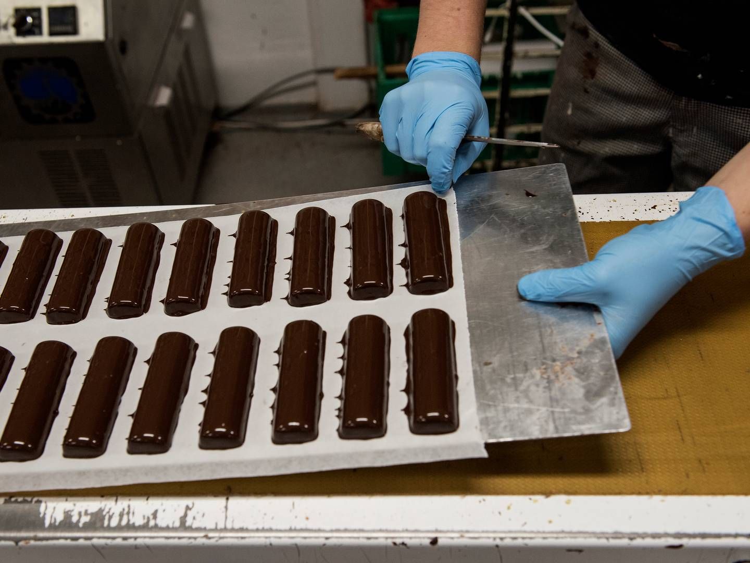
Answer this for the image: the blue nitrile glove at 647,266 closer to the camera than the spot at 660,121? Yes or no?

yes

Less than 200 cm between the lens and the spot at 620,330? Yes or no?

yes

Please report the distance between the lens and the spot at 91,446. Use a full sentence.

The depth of the spot at 91,446 is 71.7 cm.

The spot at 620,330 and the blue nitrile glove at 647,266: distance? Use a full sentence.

The vector from the spot at 620,330 to the blue nitrile glove at 647,266 has a length of 5.7 cm.

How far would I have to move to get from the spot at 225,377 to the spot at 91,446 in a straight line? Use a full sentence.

The estimated distance from the spot at 91,446 to the spot at 225,377 is 11.6 cm.

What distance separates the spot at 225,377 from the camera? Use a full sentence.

The camera's distance to the spot at 225,377 comes out to 73.9 cm.

